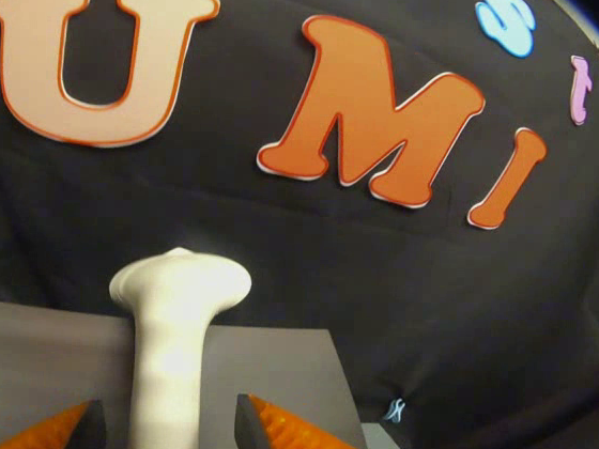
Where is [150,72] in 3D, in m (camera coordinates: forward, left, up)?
(0.422, 0.184, 0.256)

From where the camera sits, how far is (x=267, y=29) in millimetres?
423

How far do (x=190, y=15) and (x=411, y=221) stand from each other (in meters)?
0.522

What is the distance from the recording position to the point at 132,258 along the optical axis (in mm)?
567

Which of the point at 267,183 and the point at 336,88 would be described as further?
the point at 267,183

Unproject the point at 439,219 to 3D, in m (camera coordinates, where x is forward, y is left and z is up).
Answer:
(0.647, -0.276, 0.020)

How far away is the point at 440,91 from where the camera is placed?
0.509m

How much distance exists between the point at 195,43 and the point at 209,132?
155 mm

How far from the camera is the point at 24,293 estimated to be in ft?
1.857

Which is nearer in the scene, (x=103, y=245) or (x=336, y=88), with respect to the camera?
(x=336, y=88)

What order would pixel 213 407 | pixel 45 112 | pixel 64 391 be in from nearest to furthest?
pixel 64 391, pixel 213 407, pixel 45 112

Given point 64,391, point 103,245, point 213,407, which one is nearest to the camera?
point 64,391

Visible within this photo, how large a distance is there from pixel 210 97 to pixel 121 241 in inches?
12.49

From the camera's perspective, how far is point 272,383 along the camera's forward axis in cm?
22.6

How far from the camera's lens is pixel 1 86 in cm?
35.7

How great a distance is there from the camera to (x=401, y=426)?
3.751ft

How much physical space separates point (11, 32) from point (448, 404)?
1.773 meters

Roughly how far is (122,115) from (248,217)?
0.272 metres

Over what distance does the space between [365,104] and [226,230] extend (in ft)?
1.079

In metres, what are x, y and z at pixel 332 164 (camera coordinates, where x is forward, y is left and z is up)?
(0.547, -0.056, 0.108)

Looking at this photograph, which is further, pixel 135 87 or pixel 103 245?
pixel 103 245

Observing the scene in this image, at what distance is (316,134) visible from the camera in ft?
1.693

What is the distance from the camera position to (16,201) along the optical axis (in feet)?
1.530
